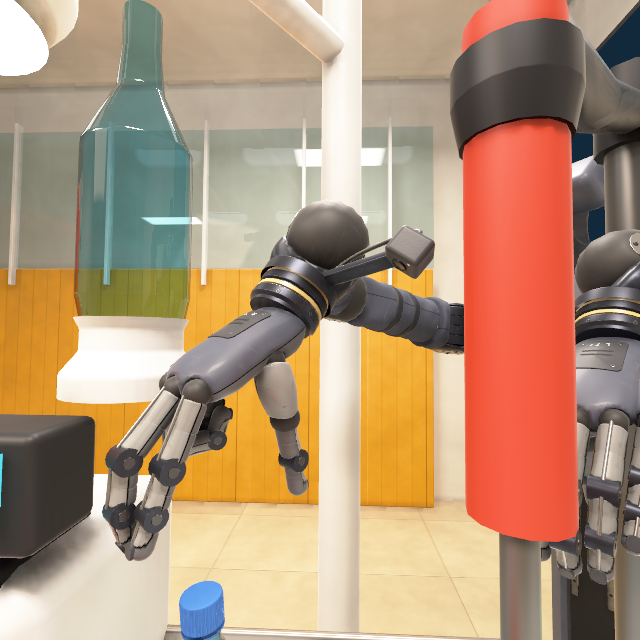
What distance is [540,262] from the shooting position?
168mm

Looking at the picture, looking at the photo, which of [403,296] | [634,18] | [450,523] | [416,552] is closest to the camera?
[403,296]

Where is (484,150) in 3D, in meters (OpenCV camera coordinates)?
(0.076, -0.078, 0.181)

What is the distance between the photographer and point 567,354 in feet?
0.555

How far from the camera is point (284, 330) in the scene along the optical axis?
0.278m

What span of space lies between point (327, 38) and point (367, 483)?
250.3 cm

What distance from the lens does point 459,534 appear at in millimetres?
2282

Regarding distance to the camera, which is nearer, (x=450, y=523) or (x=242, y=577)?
(x=242, y=577)

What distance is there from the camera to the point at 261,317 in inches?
11.05

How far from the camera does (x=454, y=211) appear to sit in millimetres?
2830

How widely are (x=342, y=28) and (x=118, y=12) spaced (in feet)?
7.081

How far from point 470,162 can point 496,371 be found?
10.1 centimetres

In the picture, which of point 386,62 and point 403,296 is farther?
point 386,62

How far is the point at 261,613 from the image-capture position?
161.8cm

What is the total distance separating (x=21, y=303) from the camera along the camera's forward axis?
282.2cm

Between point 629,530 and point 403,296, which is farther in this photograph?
point 403,296

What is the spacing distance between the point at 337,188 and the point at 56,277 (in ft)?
8.884

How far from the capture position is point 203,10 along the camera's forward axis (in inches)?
90.26

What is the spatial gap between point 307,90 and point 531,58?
3190 mm

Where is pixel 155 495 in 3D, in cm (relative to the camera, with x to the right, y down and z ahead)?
(-9.1, 9.7, 21.7)

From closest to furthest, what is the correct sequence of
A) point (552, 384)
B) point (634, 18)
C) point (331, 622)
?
point (552, 384) → point (331, 622) → point (634, 18)

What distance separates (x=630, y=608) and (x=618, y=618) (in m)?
0.024

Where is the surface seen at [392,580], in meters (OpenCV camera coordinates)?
(0.342, 1.228, 1.845)
